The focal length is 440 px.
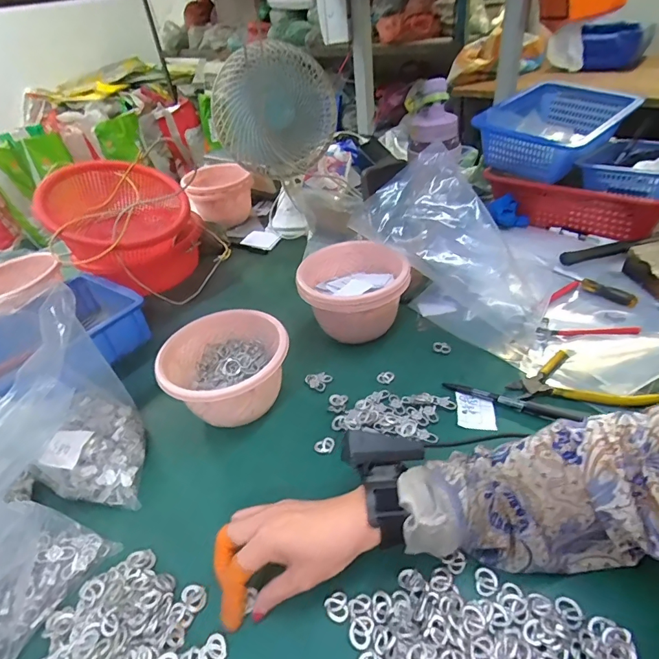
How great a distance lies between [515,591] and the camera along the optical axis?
35.0 centimetres

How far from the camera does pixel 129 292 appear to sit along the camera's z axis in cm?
66.9

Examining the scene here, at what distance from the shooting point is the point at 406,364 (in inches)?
22.80

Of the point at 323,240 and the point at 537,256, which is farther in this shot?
the point at 323,240

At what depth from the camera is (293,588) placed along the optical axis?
34.3 cm

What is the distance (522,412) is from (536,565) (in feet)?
0.572

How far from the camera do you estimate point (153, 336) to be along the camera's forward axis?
2.247 feet

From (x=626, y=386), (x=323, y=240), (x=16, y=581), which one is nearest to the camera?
(x=16, y=581)

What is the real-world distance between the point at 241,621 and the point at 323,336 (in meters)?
0.356

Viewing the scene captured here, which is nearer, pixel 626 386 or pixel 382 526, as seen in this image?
pixel 382 526

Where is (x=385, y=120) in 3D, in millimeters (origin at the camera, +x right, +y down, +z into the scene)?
(328, -1221, 2572)

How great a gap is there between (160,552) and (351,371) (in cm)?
29.4

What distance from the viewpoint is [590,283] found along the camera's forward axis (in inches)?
25.47

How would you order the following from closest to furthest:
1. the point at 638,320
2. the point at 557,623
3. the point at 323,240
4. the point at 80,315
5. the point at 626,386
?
the point at 557,623 < the point at 626,386 < the point at 638,320 < the point at 80,315 < the point at 323,240

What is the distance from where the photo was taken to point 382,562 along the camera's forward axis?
0.376 metres

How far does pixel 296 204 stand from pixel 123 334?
430 mm

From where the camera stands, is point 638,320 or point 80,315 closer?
point 638,320

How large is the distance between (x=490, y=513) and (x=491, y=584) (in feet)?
0.205

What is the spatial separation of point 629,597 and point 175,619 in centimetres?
35.7

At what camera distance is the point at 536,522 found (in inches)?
13.50

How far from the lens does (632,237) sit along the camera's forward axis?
730mm

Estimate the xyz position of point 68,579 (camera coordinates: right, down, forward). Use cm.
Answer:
(-23.1, 22.2, 39.0)

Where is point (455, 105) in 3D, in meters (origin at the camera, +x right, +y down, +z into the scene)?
(0.585, -1.039, 2.043)
